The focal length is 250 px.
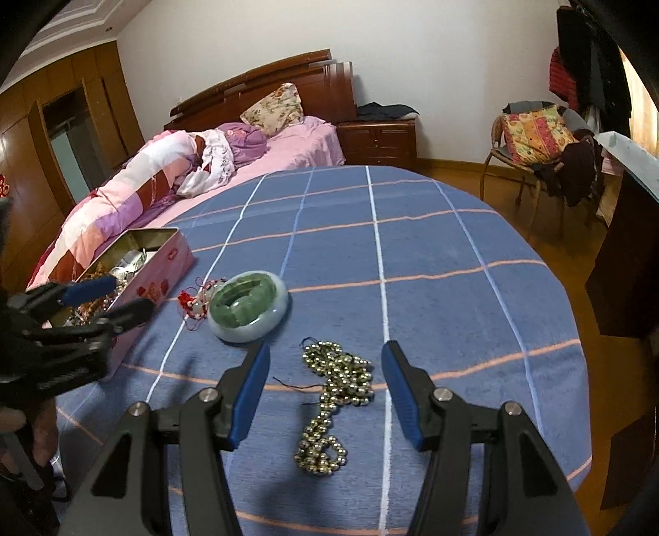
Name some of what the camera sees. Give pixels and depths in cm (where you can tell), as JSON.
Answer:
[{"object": "pink bed", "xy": [288, 139], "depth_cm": 140.0}, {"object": "dark desk", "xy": [626, 256]}, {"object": "patterned cushion", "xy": [535, 136]}, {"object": "tin", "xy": [164, 256], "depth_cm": 24.8}, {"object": "blue checked table", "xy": [412, 247], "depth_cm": 22.4}]

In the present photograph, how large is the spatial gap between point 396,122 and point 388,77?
0.495m

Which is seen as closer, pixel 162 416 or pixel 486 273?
pixel 162 416

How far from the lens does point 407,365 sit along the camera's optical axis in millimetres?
92

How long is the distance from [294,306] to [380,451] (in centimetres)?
13.0

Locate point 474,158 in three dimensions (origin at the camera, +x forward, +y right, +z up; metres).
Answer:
(1.608, 1.251, 1.010)

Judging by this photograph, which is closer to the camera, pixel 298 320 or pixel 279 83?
pixel 298 320

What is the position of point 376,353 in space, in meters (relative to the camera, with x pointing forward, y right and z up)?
(0.158, 0.036, -0.047)

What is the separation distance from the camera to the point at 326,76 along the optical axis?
1361 mm

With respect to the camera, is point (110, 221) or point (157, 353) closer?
point (157, 353)

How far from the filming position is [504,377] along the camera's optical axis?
0.113 m

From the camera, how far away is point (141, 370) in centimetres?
18.1

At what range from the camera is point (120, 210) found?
75.7cm

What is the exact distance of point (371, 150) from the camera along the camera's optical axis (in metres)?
1.524

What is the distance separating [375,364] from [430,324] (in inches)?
1.91

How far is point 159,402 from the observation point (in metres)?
0.155

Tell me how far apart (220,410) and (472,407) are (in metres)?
0.085

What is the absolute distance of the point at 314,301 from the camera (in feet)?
0.670
